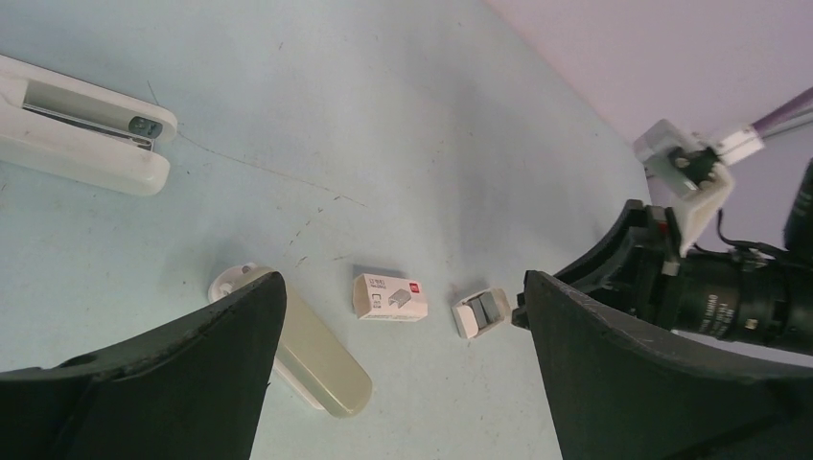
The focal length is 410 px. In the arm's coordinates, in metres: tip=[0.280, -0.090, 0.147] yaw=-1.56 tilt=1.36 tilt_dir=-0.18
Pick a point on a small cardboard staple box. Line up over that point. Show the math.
Small cardboard staple box: pixel (387, 297)
Spot straight below the gripper: (250, 330)
Error right in the picture ≈ 0.087 m
Error up in the picture ≈ 0.030 m
Picture right, in the arm's axes = (cos(yaw), sin(yaw)) = (cos(-1.56), sin(-1.56)) = (0.011, -1.000)
Picture up, in the arm's axes = (-sin(yaw), cos(yaw)) = (1.000, 0.011)
Move = error right * picture right + error up * picture up = 0.087 * (0.011, -1.000) + 0.030 * (1.000, 0.011) = (0.031, -0.087) m
Target = tip + move = (0.280, -0.090) + (0.031, -0.087) = (0.311, -0.177) m
Length of the move = sqrt(0.031^2 + (-0.087)^2) = 0.092 m
Lined up before moving (within 0.02 m)? 0.092 >= 0.02, so no
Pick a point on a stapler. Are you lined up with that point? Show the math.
Stapler: pixel (80, 131)
Spot straight below the gripper: (250, 330)
Error right in the picture ≈ -0.105 m
Error up in the picture ≈ 0.076 m
Picture right, in the arm's axes = (cos(yaw), sin(yaw)) = (cos(-1.56), sin(-1.56)) = (0.011, -1.000)
Picture up, in the arm's axes = (-sin(yaw), cos(yaw)) = (1.000, 0.011)
Move = error right * picture right + error up * picture up = -0.105 * (0.011, -1.000) + 0.076 * (1.000, 0.011) = (0.075, 0.106) m
Target = tip + move = (0.280, -0.090) + (0.075, 0.106) = (0.355, 0.016) m
Length of the move = sqrt(0.075^2 + 0.106^2) = 0.130 m
Lined up (within 0.02 m)? 0.130 >= 0.02, so no
